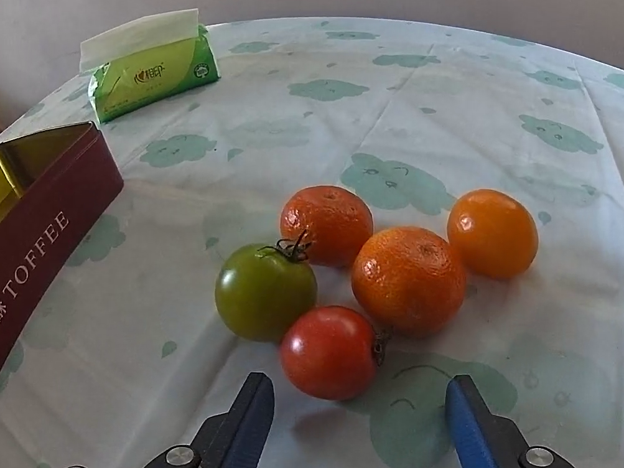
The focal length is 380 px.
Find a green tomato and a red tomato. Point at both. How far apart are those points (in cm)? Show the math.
Green tomato: pixel (265, 292), depth ≈ 12.4 cm
Red tomato: pixel (330, 352), depth ≈ 11.2 cm
Gap in the image plane ≈ 2.9 cm
Depth gap = 12.4 - 11.2 = 1.2 cm
Total distance = √(gap in the image plane² + depth gap²) = √(2.9² + 1.2²) = 3.1 cm
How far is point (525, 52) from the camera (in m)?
0.365
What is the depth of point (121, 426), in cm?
12.2
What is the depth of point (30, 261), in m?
0.155
